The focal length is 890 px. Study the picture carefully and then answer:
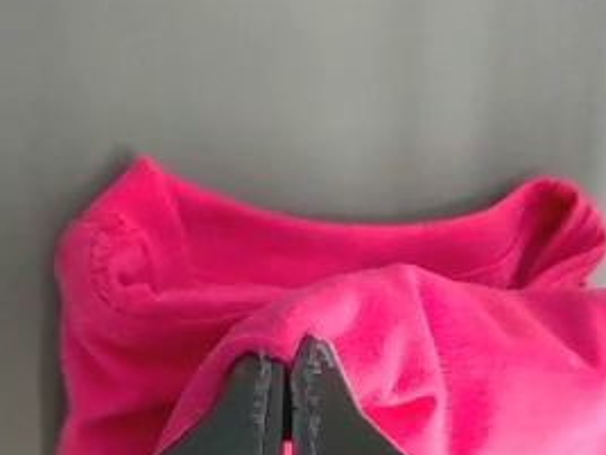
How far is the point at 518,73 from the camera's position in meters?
0.294

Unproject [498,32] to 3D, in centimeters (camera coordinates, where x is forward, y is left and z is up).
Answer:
(28.0, -6.1, 6.1)

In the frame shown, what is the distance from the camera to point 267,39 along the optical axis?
20.4 cm

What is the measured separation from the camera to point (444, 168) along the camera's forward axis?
266mm

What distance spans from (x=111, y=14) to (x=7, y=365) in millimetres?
70

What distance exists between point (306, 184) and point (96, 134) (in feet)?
0.209

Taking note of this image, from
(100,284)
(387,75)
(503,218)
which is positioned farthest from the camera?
(503,218)

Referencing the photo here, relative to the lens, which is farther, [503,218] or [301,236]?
[503,218]

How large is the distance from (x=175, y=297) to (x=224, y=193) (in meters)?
0.038

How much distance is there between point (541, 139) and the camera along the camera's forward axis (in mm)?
311

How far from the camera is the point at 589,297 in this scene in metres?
0.227

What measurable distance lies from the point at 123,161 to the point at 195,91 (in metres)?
0.024

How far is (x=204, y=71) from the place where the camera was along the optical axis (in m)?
0.191

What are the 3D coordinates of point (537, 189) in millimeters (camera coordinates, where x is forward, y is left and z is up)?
(296, -78, 13)

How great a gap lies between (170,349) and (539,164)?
0.613 feet

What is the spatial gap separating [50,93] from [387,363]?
3.17 inches

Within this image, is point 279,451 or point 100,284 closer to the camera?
point 279,451

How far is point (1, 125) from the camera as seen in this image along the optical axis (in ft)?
0.513

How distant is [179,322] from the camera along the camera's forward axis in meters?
0.166

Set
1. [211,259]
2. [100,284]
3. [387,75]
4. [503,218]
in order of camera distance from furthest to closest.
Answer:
1. [503,218]
2. [387,75]
3. [211,259]
4. [100,284]

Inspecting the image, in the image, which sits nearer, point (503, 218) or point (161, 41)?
point (161, 41)

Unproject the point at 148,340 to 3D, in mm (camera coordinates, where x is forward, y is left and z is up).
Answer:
(163, 29, -21)

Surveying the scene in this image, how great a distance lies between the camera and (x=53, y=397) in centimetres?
17.2
